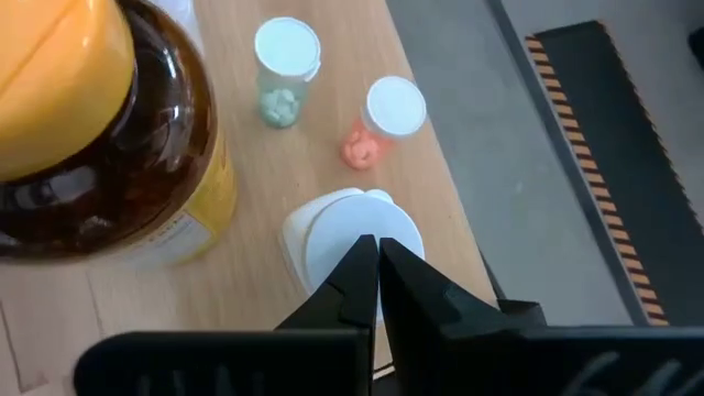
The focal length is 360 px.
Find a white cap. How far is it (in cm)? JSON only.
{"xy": [287, 43], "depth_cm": 14.2}
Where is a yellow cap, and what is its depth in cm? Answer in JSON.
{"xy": [67, 48], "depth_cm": 5.2}
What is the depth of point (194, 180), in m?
0.09
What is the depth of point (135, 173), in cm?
7.4
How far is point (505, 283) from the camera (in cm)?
124.8
